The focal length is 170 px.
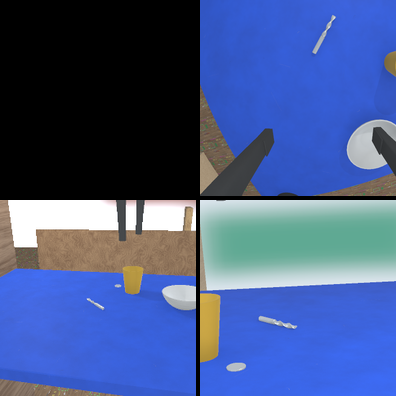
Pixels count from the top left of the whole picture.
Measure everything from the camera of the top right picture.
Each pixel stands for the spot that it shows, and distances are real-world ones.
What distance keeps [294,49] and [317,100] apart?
4.88 inches

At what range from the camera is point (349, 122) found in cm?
37.6

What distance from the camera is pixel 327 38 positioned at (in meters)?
0.33

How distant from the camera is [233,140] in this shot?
435 millimetres

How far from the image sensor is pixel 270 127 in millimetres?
407

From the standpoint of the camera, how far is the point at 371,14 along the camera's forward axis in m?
0.30

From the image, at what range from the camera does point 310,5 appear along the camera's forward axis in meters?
0.32

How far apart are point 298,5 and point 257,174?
465 millimetres

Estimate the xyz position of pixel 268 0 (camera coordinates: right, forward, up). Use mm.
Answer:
(-73, 326, 215)

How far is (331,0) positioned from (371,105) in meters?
0.26

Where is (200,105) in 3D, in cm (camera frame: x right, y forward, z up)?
(-91.5, 137.0, -7.2)

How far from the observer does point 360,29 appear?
1.038ft

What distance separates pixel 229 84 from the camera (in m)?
0.39
